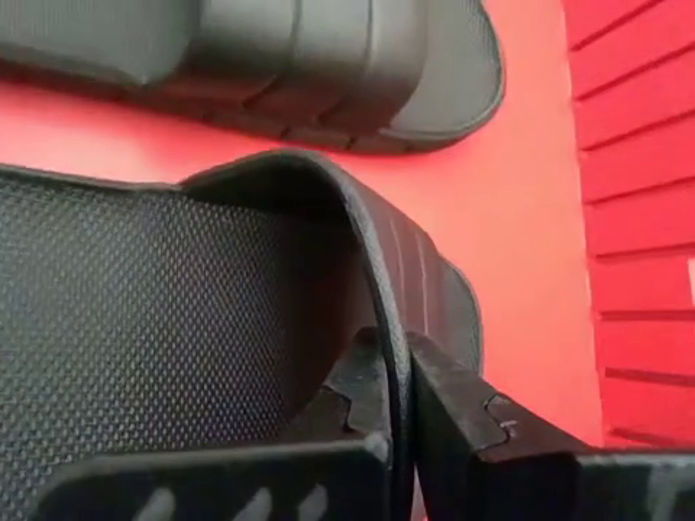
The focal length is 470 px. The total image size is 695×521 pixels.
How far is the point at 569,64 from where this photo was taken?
27.0 cm

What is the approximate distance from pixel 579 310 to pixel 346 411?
0.225 meters

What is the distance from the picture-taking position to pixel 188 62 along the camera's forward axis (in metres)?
0.130

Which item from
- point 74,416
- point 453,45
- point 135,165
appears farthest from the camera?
point 453,45

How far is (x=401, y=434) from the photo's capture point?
8.2cm

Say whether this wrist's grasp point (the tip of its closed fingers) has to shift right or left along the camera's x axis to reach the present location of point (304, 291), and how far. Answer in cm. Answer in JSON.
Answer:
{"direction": "left", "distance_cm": 2.6}

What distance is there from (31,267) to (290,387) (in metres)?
0.081

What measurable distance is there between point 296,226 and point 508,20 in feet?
0.609

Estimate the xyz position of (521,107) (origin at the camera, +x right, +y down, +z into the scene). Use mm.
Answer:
(95, -83, 253)

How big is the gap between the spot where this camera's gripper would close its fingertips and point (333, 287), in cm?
5.8

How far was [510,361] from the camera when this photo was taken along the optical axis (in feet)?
0.750

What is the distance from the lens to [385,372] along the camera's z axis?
0.270ft

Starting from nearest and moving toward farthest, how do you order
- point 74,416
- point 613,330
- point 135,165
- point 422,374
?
point 422,374 < point 74,416 < point 135,165 < point 613,330

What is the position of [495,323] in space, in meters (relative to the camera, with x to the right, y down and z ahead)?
(0.073, 0.031, 0.228)

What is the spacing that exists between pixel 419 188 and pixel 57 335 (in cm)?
15.3

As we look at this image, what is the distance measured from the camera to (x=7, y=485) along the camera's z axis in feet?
0.373

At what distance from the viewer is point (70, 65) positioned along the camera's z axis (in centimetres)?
13.8

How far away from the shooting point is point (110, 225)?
0.450 feet

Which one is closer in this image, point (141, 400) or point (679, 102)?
point (141, 400)

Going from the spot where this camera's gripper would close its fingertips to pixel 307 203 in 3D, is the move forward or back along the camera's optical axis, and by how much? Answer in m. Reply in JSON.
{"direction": "forward", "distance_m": 0.047}

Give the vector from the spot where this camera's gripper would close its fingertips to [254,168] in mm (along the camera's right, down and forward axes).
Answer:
(-38, -46, 25)

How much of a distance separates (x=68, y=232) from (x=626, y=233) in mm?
249

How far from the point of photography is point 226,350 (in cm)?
14.4

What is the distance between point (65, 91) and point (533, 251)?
0.215 m

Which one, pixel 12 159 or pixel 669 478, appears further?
pixel 12 159

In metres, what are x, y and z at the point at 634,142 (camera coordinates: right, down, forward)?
(0.148, -0.061, 0.237)

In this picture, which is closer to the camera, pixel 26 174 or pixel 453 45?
pixel 26 174
